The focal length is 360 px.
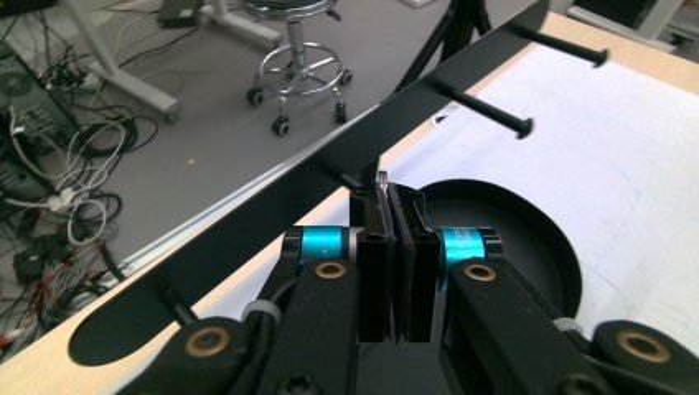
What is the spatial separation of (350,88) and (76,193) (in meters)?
1.03

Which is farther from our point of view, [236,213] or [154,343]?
[154,343]

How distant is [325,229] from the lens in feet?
0.30

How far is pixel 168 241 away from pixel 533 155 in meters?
1.01

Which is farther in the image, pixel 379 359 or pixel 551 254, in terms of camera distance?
pixel 551 254

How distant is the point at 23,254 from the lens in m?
1.02

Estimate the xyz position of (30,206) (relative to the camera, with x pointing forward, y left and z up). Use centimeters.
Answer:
(109.8, 98.8, -2.8)

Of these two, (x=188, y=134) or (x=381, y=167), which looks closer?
(x=381, y=167)

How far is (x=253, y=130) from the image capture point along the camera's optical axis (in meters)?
1.33

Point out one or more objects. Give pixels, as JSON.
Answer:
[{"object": "thin metal ring", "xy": [381, 181]}]

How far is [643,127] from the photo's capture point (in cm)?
41.0

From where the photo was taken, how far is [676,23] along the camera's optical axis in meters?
1.68

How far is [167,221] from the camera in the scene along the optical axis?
3.599 feet

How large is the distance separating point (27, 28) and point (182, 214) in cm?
142.4

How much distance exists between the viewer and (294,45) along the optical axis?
127.8 cm

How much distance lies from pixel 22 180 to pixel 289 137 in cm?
83.2

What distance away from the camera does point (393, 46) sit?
164.9 centimetres

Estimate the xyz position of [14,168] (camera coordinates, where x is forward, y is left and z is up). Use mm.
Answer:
(1079, 1020, 88)
